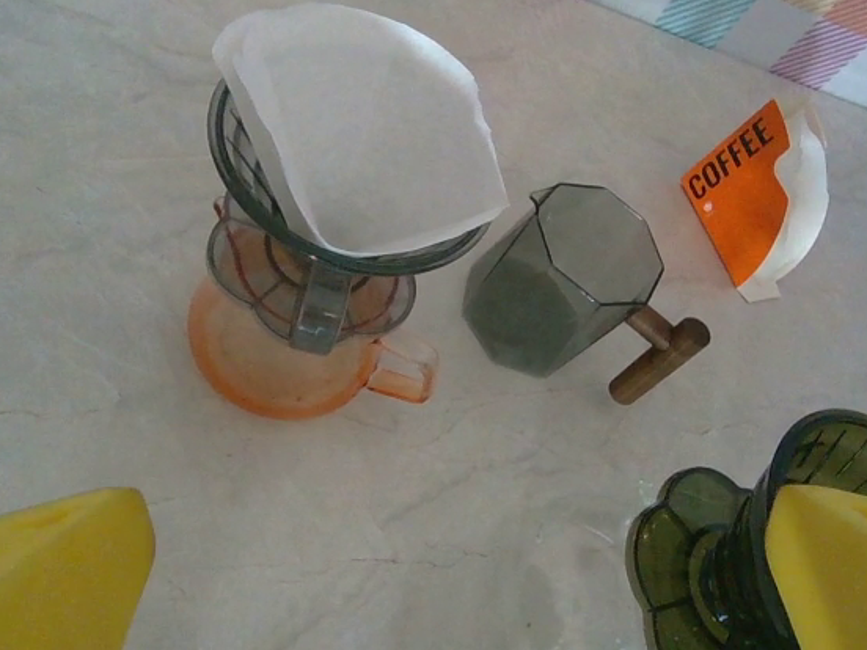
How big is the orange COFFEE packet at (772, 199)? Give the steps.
True size ≈ 11.1 cm
Opposite edges: (721, 141), (812, 244)
Size in pixels = √((812 − 721)² + (244 − 141)²) = 137 px
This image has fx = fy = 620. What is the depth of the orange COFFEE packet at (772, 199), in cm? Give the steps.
Distance from the camera = focal length × true size / size in pixels = 620 × 11.1 / 137 = 50.2 cm
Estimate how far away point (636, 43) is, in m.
0.656
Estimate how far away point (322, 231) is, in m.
0.217
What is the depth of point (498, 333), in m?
0.378
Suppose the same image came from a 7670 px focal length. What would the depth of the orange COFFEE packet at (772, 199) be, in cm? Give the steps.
Distance from the camera = focal length × true size / size in pixels = 7670 × 11.1 / 137 = 621.4 cm
